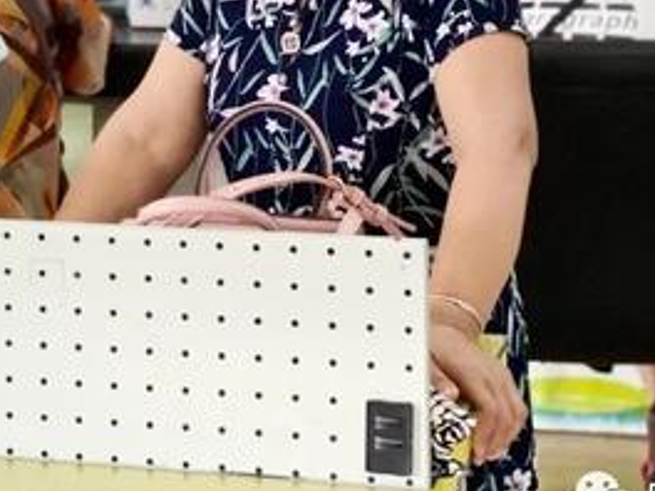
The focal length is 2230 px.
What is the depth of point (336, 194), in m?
2.34
